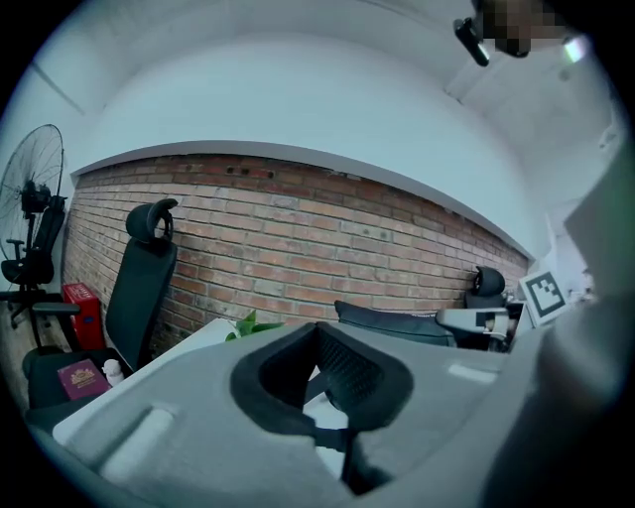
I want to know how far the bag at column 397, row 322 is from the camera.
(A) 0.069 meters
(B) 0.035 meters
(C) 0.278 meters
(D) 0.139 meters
(C)
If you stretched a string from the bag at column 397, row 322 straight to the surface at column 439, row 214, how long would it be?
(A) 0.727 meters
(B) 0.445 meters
(A)
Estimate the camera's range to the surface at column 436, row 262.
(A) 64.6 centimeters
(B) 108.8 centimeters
(A)
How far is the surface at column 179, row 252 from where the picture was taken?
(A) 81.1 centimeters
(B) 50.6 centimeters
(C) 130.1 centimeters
(B)
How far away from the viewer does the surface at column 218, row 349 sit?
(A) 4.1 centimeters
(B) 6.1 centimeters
(B)
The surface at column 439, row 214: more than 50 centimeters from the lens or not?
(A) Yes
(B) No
(A)
